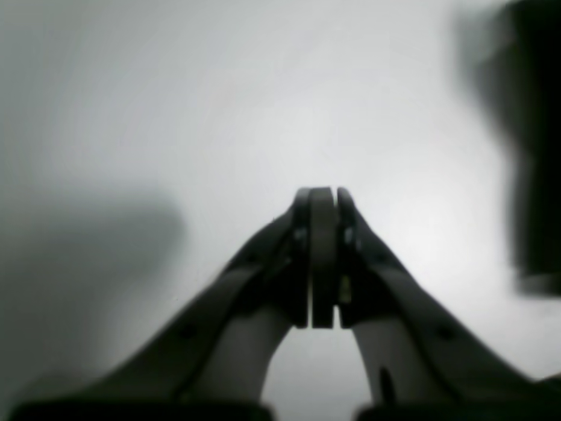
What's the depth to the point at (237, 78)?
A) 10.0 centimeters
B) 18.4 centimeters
B)
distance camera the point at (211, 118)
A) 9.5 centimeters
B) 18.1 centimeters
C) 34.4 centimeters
B)
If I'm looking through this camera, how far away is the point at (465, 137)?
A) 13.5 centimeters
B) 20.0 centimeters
B)
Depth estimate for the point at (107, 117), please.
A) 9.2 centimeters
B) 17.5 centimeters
B)
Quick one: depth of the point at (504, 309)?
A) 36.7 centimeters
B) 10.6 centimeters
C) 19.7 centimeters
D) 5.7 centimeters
C)
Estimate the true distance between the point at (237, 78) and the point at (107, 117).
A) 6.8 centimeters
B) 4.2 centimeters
A)
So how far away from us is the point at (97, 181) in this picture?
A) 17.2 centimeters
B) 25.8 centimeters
A)
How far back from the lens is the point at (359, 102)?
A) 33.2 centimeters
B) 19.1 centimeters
B)
